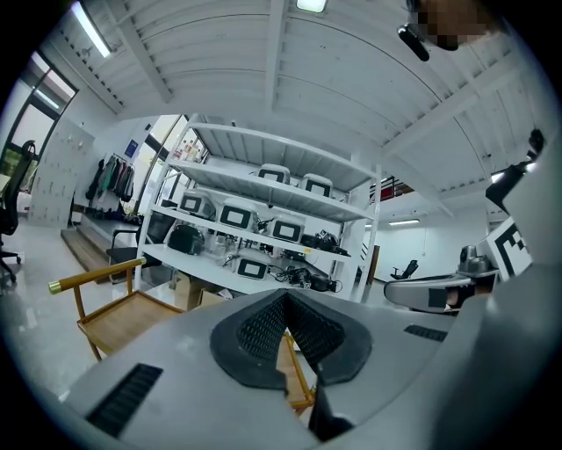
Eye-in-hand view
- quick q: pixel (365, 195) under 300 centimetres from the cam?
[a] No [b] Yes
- b
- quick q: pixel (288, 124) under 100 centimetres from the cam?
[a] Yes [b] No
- b
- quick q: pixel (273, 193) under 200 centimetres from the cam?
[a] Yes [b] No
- a
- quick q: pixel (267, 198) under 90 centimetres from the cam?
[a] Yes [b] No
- b
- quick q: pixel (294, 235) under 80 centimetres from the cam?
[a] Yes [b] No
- b
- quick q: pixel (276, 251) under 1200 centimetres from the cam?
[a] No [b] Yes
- b
